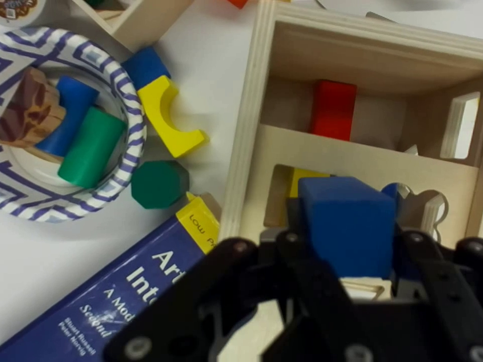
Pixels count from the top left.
If you measured the green cylinder @ 102,127 with a tape, what would you get along its longest side in inches? Leave out the unit.
2.3
How far away from the viewer does the green block @ 161,177 sit in inches? Leave out the unit.
10.9
Which would the camera see as farther away: the wooden toy box @ 420,71 or the red block @ 335,94?
red block
